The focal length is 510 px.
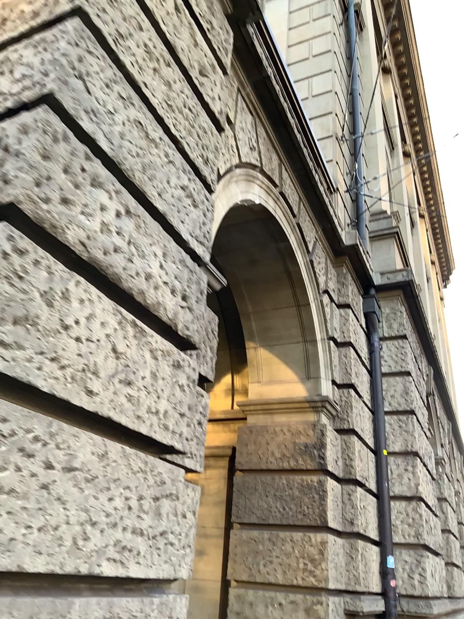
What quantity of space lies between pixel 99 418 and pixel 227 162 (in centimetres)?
236

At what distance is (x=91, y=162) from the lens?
2.02m

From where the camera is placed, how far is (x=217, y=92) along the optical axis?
3406 mm

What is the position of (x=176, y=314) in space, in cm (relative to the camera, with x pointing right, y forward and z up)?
(-26, 244, -5)

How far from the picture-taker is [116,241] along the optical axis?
205cm

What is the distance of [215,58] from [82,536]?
9.86 feet

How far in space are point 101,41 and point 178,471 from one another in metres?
1.94

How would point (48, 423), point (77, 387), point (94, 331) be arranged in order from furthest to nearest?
point (94, 331)
point (77, 387)
point (48, 423)

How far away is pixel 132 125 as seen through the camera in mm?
2318

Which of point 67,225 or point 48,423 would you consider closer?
point 48,423

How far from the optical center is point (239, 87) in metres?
4.28

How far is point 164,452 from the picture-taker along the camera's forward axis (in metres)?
2.38

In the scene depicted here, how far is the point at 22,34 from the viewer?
221cm

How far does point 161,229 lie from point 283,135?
2890mm

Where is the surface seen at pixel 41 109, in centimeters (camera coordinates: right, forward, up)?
(-68, 184, 70)

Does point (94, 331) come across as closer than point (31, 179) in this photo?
No

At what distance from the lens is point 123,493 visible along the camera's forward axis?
1896 millimetres

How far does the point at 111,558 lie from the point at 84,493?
0.27 m

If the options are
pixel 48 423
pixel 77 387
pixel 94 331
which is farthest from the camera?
pixel 94 331

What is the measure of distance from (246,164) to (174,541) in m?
3.01

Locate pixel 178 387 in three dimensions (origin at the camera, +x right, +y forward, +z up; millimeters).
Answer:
(-247, 2432, -396)

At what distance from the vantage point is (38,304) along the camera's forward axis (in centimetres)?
165
